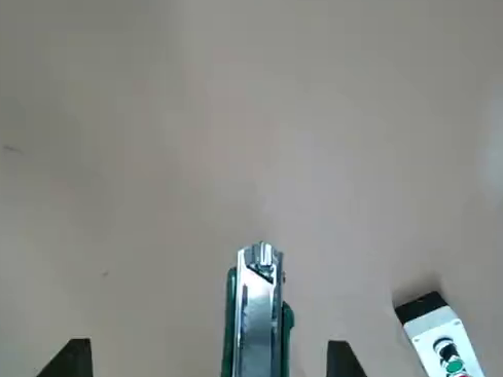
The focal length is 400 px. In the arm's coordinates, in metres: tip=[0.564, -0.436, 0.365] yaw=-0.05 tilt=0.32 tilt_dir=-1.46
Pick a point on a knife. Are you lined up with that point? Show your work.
Knife: at (257, 334)
Where the gripper would land: (215, 132)
Gap right in the picture ~ 0.021 m
Gap up in the picture ~ -0.017 m
Picture right, in the arm's axes = (cos(yaw), sin(yaw)) = (cos(-0.05), sin(-0.05)) = (0.999, -0.050)
Picture up, in the arm's axes = (-sin(yaw), cos(yaw)) = (0.050, 0.999)
Move = gap right * picture right + gap up * picture up = 0.021 * (0.999, -0.050) + (-0.017) * (0.050, 0.999) = (0.020, -0.018) m
Target = tip + move = (0.564, -0.436) + (0.020, -0.018) = (0.584, -0.454) m
Length of the move = sqrt(0.020**2 + (-0.018)**2) = 0.027 m
Lined up (within 0.02 m)? 0.027 >= 0.02, so no
